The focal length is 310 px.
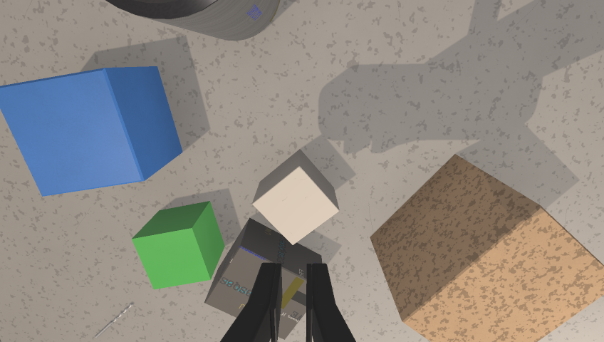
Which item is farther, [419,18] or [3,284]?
[3,284]

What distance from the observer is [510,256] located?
163mm

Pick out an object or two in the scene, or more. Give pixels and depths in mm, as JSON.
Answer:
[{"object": "cube", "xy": [180, 245], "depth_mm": 218}, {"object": "block", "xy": [295, 197], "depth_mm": 207}, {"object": "box", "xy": [247, 267], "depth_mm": 225}]

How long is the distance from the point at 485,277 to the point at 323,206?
10.0 cm

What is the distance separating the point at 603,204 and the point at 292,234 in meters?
0.259

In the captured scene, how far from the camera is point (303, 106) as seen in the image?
229mm

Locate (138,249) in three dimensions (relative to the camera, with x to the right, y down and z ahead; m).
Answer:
(-0.116, 0.056, 0.219)

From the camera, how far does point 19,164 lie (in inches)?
9.63

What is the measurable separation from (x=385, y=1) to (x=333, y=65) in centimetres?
5.3

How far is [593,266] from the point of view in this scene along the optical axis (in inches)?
6.51

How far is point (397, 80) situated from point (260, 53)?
99 millimetres

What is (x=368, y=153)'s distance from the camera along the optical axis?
0.791ft

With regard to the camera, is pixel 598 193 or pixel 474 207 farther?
pixel 598 193

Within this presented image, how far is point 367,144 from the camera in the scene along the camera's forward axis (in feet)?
0.783

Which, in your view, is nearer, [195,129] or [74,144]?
[74,144]

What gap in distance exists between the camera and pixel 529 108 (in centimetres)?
23.0

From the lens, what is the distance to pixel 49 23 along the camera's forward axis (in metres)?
0.211

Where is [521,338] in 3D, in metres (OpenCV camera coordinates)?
(0.129, 0.098, 0.182)
